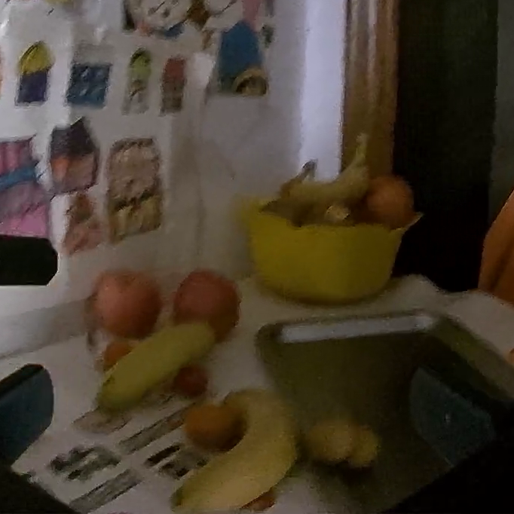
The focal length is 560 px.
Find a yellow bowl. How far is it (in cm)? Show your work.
Position in the image: (311, 264)
Edges: (250, 247), (393, 270)
Size in the image = sqrt((393 - 250)^2 + (270 - 247)^2) = 145 px
Real size ≈ 16.5 cm
Distance = focal length * real size / size in the image = 560 * 16.5 / 145 = 63.7 cm
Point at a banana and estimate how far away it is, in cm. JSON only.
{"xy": [261, 458], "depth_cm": 29.6}
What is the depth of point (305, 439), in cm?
32.0
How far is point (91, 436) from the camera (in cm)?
35.1
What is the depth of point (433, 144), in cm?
88.7
